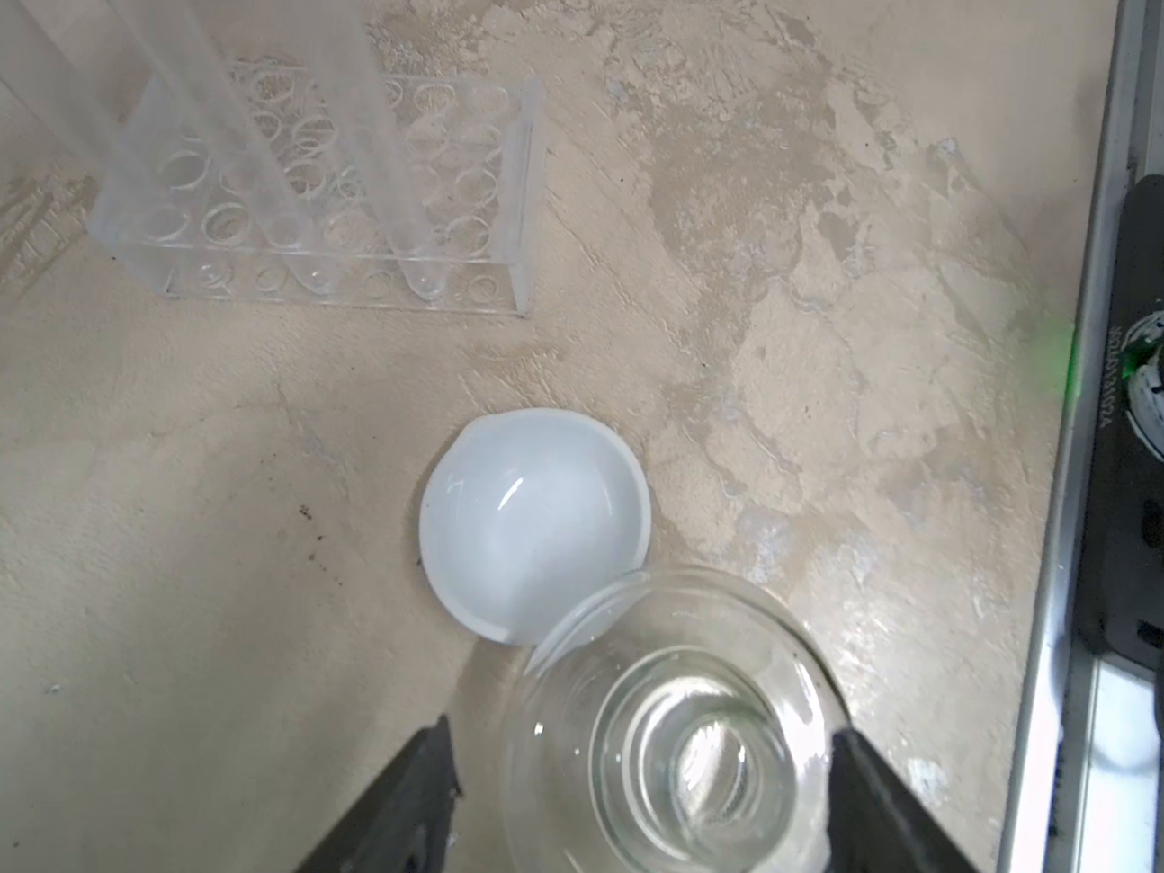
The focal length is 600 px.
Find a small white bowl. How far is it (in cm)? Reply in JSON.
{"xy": [532, 533], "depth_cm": 18.7}
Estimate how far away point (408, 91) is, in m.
0.26
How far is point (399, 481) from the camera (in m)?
0.20
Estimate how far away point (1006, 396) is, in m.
0.23
